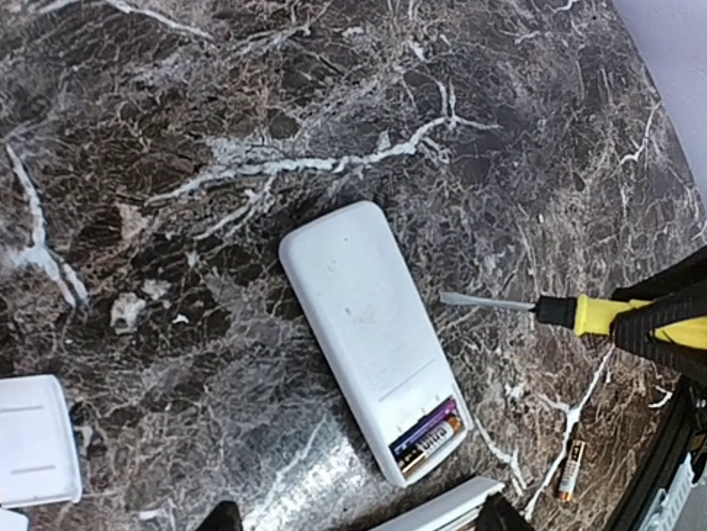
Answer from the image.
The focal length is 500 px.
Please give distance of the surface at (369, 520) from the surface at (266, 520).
0.055 metres.
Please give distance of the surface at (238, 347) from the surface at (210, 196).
0.065 metres.
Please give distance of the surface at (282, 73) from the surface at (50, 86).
0.112 metres.
